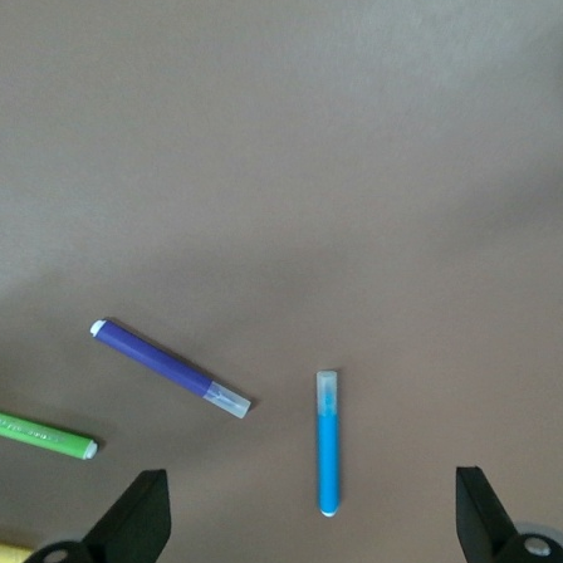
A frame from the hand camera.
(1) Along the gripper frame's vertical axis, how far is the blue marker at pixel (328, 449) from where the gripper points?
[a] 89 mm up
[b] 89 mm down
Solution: [b]
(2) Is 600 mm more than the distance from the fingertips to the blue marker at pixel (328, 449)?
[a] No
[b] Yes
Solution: [b]
